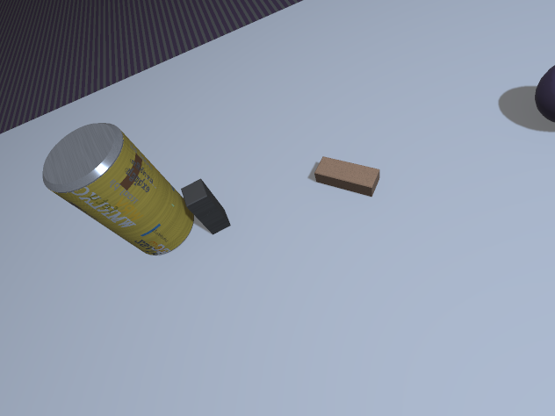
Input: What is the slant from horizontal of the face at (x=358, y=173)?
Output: 0°.
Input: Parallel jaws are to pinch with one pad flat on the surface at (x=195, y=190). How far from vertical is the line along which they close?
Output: 0°.
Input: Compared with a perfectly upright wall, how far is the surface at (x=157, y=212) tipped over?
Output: 0°.
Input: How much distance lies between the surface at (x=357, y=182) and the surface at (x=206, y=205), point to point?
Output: 5.4 inches.
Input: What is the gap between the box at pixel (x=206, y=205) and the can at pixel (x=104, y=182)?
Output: 0.5 inches.
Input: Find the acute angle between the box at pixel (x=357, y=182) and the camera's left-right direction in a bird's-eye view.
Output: 28°.
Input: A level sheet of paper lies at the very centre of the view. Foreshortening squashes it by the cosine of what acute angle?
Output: 34°.
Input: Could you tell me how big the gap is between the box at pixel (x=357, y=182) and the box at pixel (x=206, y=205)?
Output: 3.8 inches.
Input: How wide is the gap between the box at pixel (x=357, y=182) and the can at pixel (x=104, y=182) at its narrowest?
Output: 5.1 inches.
